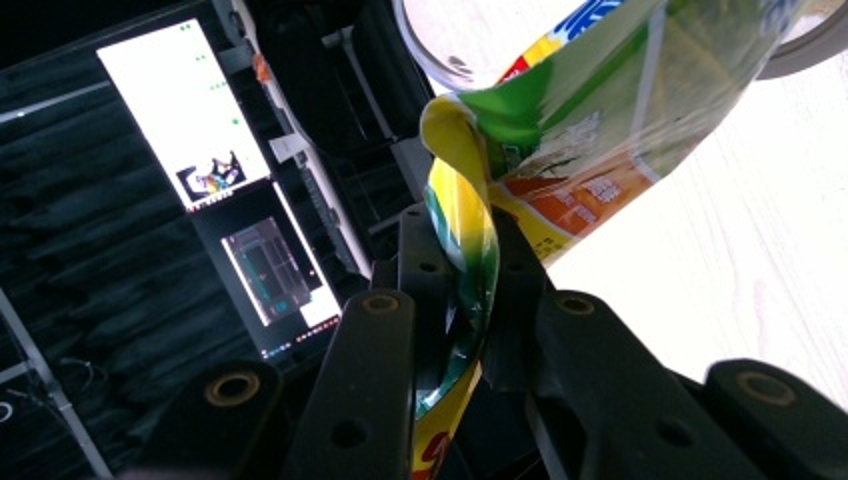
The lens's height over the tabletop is 24.3 centimetres.
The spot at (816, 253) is 0.0 centimetres above the tabletop.
